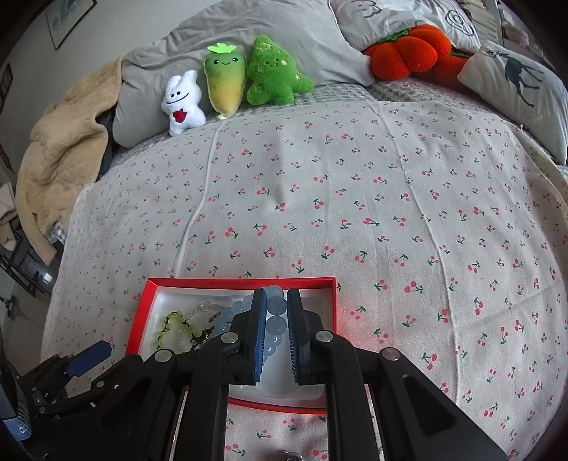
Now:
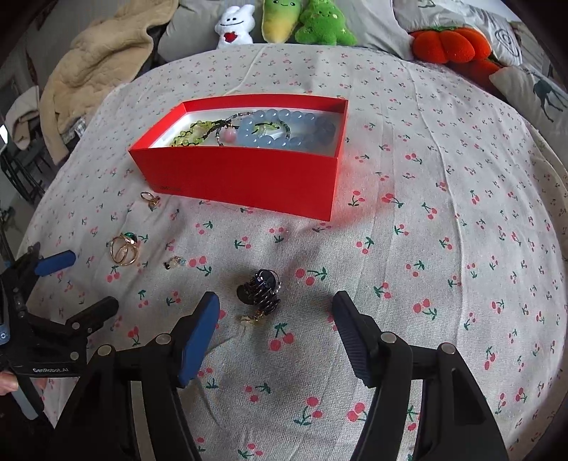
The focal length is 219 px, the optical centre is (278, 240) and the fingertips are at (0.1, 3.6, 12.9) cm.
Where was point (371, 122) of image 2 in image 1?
[362, 249]
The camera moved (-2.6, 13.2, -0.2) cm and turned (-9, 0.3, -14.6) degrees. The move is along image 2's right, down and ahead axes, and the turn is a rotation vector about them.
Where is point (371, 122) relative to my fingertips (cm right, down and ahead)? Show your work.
Match in image 1: (362, 249)
Lens distortion: too large to triangulate
Estimated depth ≈ 20.8 cm
Right of the camera ≈ 10.8 cm
Down from the camera ≈ -13.5 cm
Offset = (right, down, depth) - fingertips = (10.8, -13.5, 20.8) - (0.1, 3.6, 12.9) = (10.7, -17.1, 7.9) cm
Would the fingertips close on that exact spot? no
